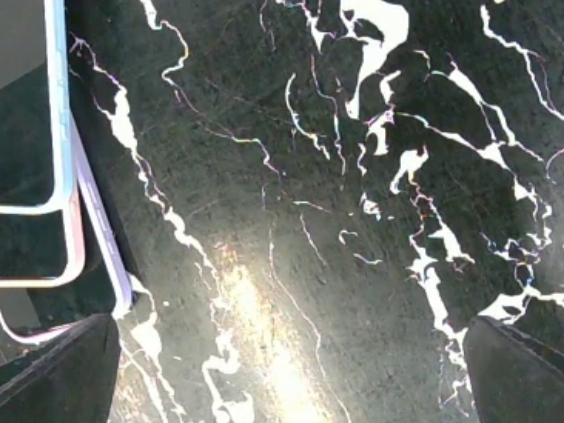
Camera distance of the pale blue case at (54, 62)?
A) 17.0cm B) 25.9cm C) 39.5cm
B
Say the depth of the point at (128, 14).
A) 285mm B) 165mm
A
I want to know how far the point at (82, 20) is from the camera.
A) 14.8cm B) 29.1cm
B
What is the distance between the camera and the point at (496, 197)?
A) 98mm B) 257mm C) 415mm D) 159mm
B
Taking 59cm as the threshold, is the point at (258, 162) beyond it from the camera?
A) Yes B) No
B
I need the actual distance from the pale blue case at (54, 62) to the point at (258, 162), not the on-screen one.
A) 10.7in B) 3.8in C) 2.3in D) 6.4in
B
